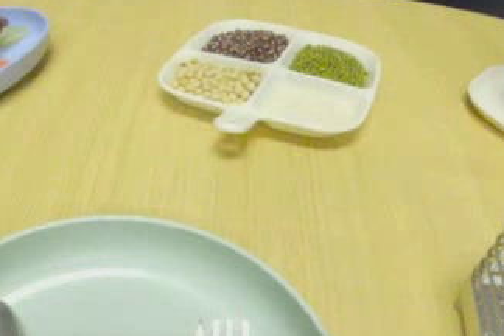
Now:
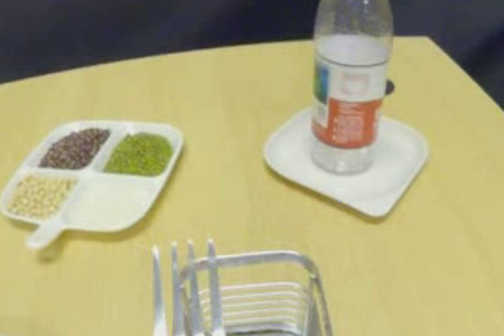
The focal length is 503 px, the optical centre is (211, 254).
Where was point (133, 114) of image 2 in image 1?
[308, 27]
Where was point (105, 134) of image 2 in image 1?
[281, 38]
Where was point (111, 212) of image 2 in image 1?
[311, 115]
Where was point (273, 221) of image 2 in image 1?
[490, 163]
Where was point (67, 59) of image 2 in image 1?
out of view
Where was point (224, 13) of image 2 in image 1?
out of view
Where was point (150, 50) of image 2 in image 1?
out of view
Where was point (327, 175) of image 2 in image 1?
out of view
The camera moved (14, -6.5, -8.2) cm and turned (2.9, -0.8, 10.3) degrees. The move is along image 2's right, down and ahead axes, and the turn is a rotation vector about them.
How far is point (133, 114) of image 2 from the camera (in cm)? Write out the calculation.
Match in image 1: (308, 27)
Lens distortion: too large to triangulate
Estimated depth ≈ 54.8 cm
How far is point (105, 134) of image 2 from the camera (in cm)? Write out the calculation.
Match in image 1: (281, 38)
Lens distortion: too large to triangulate
Estimated depth ≈ 49.7 cm
